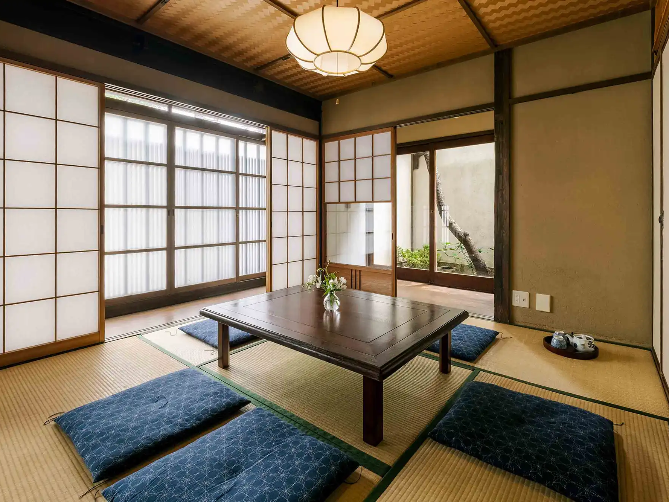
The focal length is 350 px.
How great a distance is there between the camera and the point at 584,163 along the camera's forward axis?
304 cm

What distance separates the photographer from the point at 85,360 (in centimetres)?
274

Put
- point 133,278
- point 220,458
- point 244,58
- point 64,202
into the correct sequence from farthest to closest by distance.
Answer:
point 133,278 → point 244,58 → point 64,202 → point 220,458

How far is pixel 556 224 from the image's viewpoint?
3.19 m

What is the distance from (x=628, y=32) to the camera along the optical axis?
9.28 ft

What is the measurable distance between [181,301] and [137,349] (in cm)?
193

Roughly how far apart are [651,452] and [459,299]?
338 centimetres

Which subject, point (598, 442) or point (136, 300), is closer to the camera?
point (598, 442)

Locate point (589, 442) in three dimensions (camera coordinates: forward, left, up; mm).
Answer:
(1538, -1135, -851)

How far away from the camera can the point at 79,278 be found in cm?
300

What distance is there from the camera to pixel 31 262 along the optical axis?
275 cm

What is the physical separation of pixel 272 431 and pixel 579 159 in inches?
129

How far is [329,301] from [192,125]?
3.70 meters

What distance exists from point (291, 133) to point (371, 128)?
3.47 ft

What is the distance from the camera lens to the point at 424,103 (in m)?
4.00

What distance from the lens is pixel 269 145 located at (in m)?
4.41

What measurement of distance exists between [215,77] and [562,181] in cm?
363

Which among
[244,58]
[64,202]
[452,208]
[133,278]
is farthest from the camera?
[452,208]

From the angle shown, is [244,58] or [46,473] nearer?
[46,473]

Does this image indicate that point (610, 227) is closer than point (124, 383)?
No

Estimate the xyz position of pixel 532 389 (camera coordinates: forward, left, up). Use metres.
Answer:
(2.22, -1.26, -0.88)

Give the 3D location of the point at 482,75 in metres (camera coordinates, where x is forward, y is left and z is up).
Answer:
(3.56, -1.52, 1.79)

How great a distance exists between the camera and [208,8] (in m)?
2.88
